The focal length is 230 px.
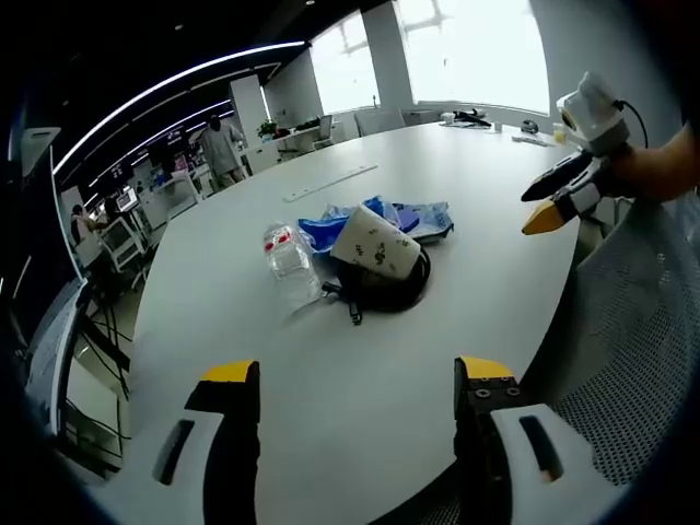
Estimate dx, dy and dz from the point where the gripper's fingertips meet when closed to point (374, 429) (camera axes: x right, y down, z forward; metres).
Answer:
(0.016, 0.082, 0.021)

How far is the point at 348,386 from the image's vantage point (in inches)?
7.09

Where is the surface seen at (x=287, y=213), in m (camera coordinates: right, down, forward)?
(-0.157, -0.104, 0.493)

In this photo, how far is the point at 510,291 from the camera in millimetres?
220

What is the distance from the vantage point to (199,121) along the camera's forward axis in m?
4.11

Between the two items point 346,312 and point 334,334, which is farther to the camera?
point 346,312

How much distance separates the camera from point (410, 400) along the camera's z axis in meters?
0.16

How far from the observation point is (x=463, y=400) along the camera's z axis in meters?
0.07

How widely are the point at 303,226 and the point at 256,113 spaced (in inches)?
241.64

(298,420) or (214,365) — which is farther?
(214,365)

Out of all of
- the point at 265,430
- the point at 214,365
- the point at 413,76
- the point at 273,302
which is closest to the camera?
the point at 265,430

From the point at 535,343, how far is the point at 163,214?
109.48 inches

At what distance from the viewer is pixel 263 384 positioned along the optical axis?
19.0 cm

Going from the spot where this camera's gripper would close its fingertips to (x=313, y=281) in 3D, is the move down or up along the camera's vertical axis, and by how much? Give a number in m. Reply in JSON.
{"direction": "up", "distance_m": 0.025}

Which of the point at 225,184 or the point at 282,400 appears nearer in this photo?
the point at 282,400

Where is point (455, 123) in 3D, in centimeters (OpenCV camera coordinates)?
(72.4, -101.2, 137.1)

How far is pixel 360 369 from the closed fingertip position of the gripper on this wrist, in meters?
0.08

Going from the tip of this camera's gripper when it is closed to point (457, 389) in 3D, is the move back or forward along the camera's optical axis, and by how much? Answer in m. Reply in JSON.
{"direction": "back", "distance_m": 0.041}

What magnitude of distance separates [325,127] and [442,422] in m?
3.54

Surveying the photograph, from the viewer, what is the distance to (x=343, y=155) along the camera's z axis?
0.86 metres

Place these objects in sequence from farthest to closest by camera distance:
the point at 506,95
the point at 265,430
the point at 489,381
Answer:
the point at 506,95 → the point at 265,430 → the point at 489,381

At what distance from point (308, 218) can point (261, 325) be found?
26.0 centimetres

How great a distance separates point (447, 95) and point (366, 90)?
151.8 cm

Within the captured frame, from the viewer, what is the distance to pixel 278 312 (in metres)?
0.27

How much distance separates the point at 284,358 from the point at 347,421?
0.305 feet

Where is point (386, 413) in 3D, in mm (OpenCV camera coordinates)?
(23, 123, 154)

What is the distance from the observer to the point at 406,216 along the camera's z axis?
1.200 ft
